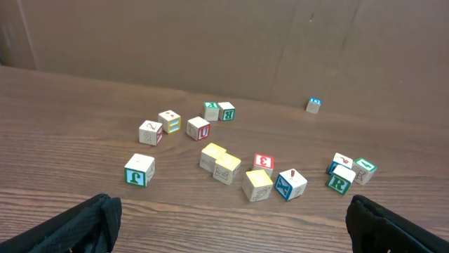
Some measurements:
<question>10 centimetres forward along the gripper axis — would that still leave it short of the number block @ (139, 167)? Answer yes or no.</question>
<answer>yes</answer>
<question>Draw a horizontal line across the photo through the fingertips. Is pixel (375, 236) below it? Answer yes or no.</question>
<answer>yes</answer>
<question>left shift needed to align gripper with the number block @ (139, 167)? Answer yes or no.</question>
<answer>yes</answer>
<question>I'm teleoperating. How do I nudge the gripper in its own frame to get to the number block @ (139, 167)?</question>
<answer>left 11.3 centimetres, down 10.7 centimetres and forward 17.4 centimetres</answer>
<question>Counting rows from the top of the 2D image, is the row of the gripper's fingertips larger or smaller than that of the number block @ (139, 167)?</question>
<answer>larger</answer>
